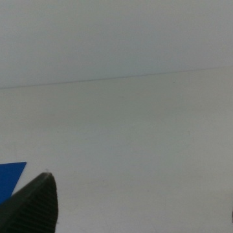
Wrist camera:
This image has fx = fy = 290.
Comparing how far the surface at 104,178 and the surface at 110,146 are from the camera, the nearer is the surface at 104,178.
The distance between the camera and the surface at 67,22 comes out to 0.593 metres.
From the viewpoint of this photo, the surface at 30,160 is 0.421 metres away.
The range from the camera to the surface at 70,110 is 0.540 metres.
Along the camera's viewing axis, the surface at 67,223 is 0.313 metres out.
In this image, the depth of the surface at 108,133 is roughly 0.457 metres.
